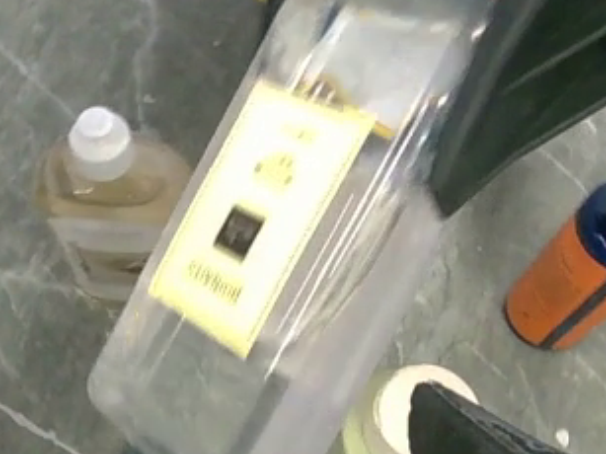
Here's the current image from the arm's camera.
(1) Checking: how far is the point at <476, 147> from the amber bottle at <103, 186>? Roughly is fine.
Solution: 0.22 m
(2) If I'm looking through this camera, how far away is the amber bottle at <103, 186>? Roughly is fine.
Solution: 0.39 m
(3) Please tell me whether the point at <68, 174> or the point at <293, 99> is farther from the camera.
Solution: The point at <68, 174>
(4) What's the depth of the point at <210, 297> in this frame? Roughly is fine.
Solution: 0.24 m
(5) The point at <423, 38> is how far from the camera? Roughly is fine.
Solution: 0.23 m
(6) Please compare the point at <107, 320> and the point at <149, 301> and say which is nearer to the camera.
Solution: The point at <149, 301>
(7) Distance of the point at <476, 147> from the lens? Roughly is fine.
Solution: 0.22 m
(8) Using depth, how far is the point at <210, 297> from the point at <423, 38>? Roughly is fine.
Solution: 0.10 m
